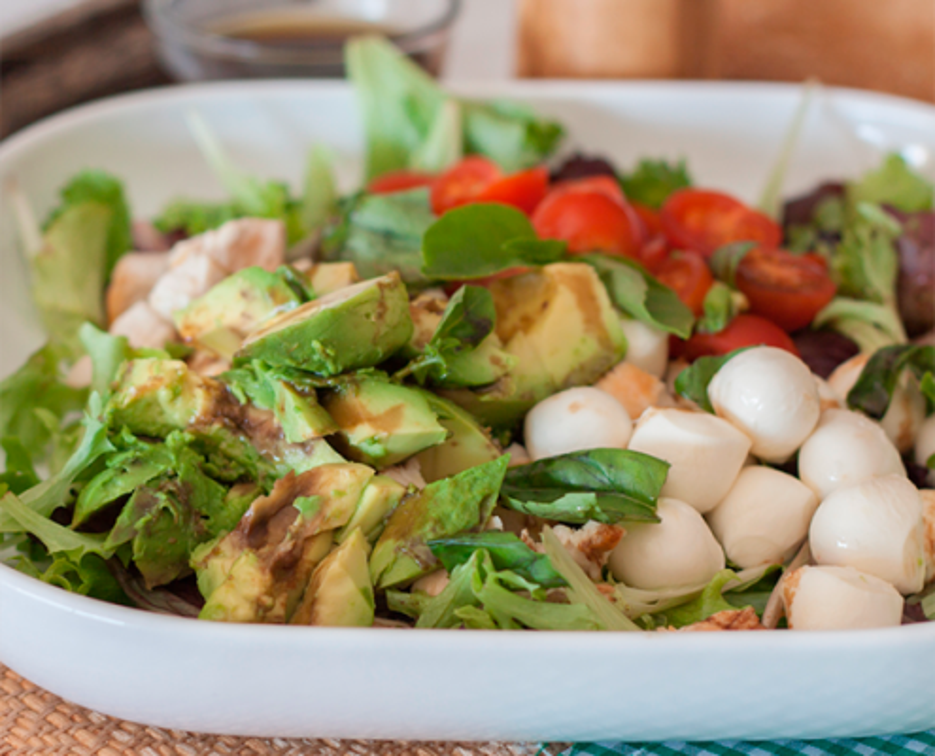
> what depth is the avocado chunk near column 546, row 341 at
About 0.317 meters.
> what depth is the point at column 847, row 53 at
About 0.545 meters.
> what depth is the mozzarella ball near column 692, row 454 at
About 0.293 meters.
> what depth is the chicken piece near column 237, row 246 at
About 0.348 meters.
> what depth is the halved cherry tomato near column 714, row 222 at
About 0.384 meters.
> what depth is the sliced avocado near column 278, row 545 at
About 0.276 meters.
